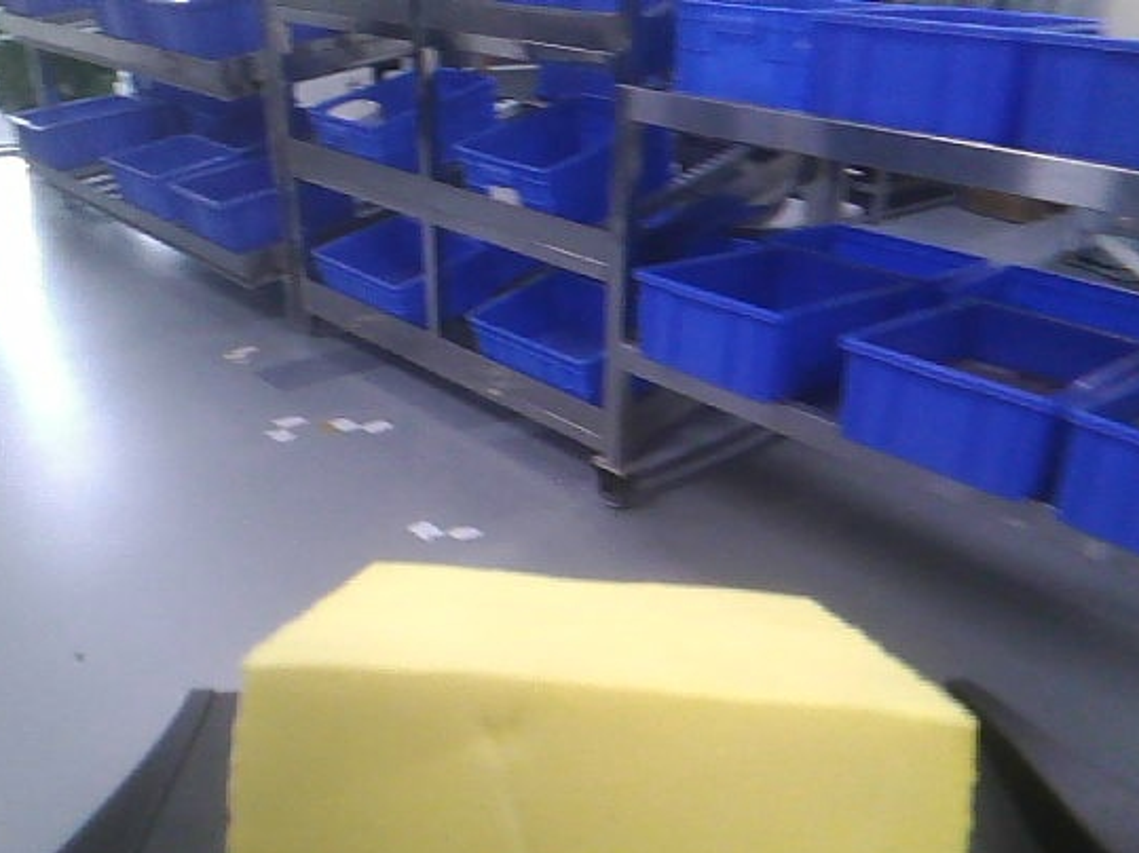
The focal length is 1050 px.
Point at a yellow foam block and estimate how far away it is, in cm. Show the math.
Pixel: (592, 803)
Edges: (229, 788), (973, 788)
Size in the image = 973 - 229 = 744 px
Real size ≈ 5.9 cm
Distance = focal length × real size / size in the image = 1050 × 5.9 / 744 = 8.3 cm
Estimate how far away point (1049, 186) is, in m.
1.388
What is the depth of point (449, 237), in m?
2.607
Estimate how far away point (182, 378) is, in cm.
278.2
